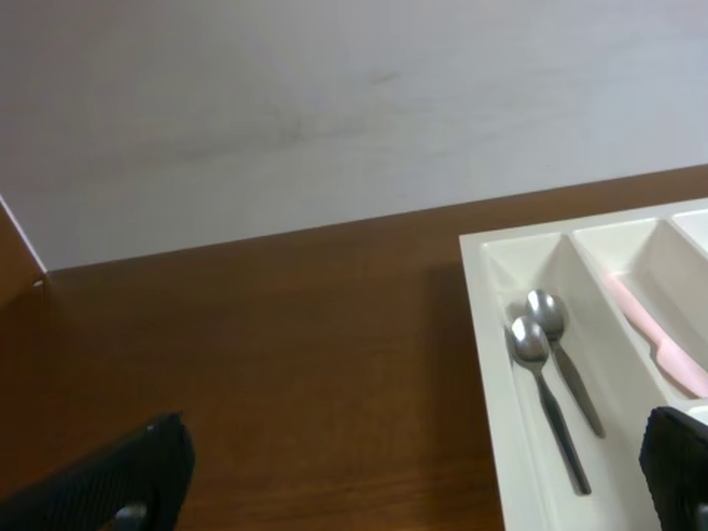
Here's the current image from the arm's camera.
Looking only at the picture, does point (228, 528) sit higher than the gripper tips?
no
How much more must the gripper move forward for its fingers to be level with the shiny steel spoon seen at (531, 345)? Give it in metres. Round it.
0.21 m
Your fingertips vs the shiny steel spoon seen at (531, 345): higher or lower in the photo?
lower
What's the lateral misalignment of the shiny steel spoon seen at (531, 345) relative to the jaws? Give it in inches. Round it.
right by 3 in
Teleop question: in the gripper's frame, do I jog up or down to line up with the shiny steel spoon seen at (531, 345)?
down
